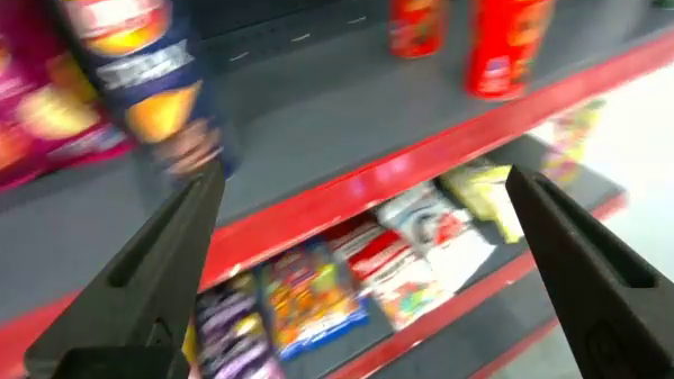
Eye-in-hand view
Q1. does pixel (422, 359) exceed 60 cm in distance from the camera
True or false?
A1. true

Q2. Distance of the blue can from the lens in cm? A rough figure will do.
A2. 26 cm

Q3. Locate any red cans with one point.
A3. (504, 34)

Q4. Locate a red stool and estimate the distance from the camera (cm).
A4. can't see any red stool

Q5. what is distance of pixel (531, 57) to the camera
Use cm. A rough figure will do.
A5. 46 cm

